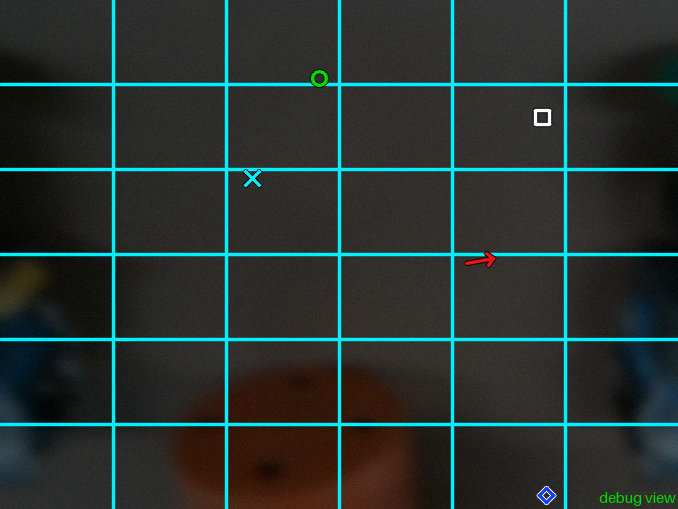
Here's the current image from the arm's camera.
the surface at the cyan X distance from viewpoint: 0.154 meters
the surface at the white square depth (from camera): 0.145 meters
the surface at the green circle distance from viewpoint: 0.146 meters
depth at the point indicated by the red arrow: 0.156 meters
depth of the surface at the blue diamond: 0.177 meters
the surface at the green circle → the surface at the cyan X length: 0.023 meters
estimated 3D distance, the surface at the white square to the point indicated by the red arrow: 0.029 meters
